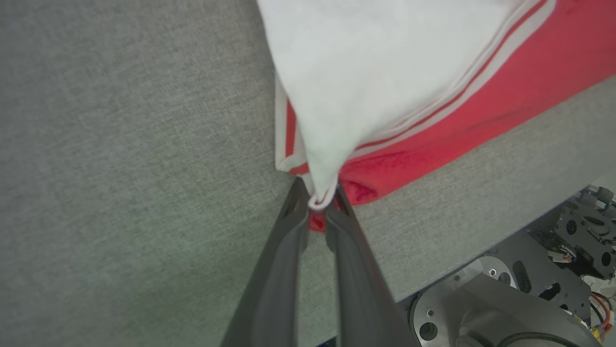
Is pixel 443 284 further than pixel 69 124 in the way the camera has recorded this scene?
Yes

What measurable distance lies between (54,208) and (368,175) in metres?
0.129

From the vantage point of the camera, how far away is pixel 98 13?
0.086m

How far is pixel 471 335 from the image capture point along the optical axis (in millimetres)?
282

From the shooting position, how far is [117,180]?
0.298 ft

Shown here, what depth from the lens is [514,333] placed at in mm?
237

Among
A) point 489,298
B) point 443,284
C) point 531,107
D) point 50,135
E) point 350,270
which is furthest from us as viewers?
point 443,284

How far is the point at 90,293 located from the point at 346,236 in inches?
4.29

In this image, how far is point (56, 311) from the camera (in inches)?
3.55

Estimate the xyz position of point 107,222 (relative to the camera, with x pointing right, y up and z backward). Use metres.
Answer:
(-0.081, -0.023, -0.091)

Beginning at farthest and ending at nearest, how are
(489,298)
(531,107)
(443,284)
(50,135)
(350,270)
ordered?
(443,284) → (489,298) → (531,107) → (50,135) → (350,270)

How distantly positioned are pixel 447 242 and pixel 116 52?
17.3 centimetres

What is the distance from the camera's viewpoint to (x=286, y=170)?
9.9 cm

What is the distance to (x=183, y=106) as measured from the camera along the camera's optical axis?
0.304ft

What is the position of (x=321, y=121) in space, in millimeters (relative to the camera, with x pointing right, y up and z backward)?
(5, 17, -91)

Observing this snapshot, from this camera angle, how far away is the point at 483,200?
0.122 meters

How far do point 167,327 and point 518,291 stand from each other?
15.22 inches

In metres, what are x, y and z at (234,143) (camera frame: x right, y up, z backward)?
(-0.030, 0.009, -0.097)

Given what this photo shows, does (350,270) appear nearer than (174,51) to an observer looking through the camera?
Yes

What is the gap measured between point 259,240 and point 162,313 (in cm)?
5.2

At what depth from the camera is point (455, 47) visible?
0.100 m

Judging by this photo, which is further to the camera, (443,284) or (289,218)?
(443,284)
